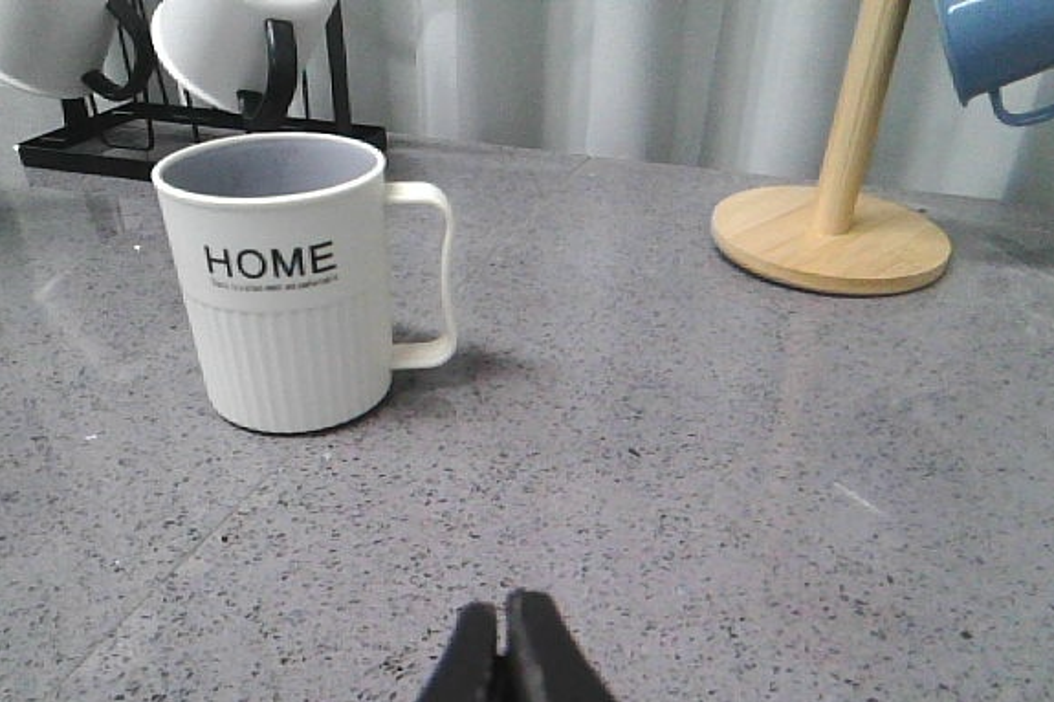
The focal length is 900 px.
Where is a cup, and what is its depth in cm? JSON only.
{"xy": [270, 215], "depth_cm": 29.9}
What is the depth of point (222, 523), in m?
0.312
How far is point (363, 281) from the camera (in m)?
0.334
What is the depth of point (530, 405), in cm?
37.7
